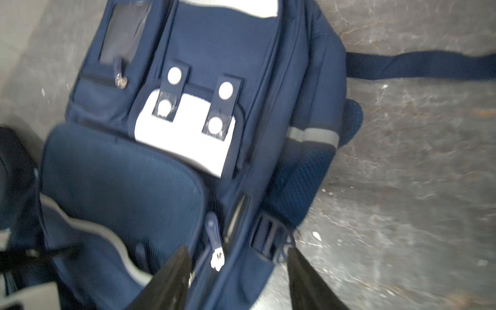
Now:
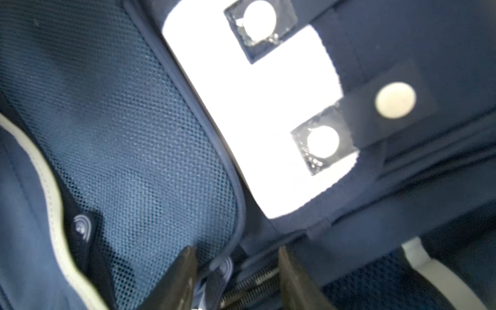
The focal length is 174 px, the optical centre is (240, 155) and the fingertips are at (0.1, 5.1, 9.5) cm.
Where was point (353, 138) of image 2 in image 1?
[225, 114]
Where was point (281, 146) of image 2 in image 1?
[203, 140]
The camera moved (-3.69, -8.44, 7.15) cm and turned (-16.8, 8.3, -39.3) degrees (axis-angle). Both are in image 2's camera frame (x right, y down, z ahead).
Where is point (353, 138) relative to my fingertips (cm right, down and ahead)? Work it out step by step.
Same point in image 1: (225, 114)
Lens distortion: small
Corrected for the turn = (225, 114) rotated by (16.8, -8.3, 39.3) degrees = (250, 48)
Disparity in x = 250 − 353 = -103 px
Pixels from centre = 250 − 240 = 10 px
Depth = (focal length × move right − pixels from centre × move ahead) / disparity = (174 × (-3.69) − 10 × 7.15) / (-103) = (-642.06 − 71.5) / (-103) = -713.56 / (-103) = 6.9 cm
Right of the camera = (x − centre x) × depth / focal length = (353 − 240) × 6.9 / 174 = 4.5 cm
Down from the camera = (y − centre y) × depth / focal length = (138 − 155) × 6.9 / 174 = -0.7 cm
From the fingertips = (right, down, depth) − fingertips = (4.5, -0.7, 6.9) − (0.1, 5.1, 9.5) = (4.4, -5.8, -2.6) cm
Would closing now pinch that exact spot? no
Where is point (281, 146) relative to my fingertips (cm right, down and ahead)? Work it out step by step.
Same point in image 1: (203, 140)
Lens distortion: small
Corrected for the turn = (203, 140) rotated by (16.8, -8.3, 39.3) degrees = (212, 55)
Disparity in y = 55 − 146 = -91 px
Pixels from centre = 55 − 155 = -100 px
Depth = (focal length × move down − pixels from centre × move ahead) / disparity = (174 × (-8.44) − (-100) × 7.15) / (-91) = (-1468.56 − (-715)) / (-91) = -753.56 / (-91) = 8.3 cm
Right of the camera = (x − centre x) × depth / focal length = (281 − 240) × 8.3 / 174 = 2.0 cm
Down from the camera = (y − centre y) × depth / focal length = (146 − 155) × 8.3 / 174 = -0.4 cm
From the fingertips = (right, down, depth) − fingertips = (2.0, -0.4, 8.3) − (0.1, 5.1, 9.5) = (1.9, -5.5, -1.2) cm
Would closing now pinch that exact spot? no
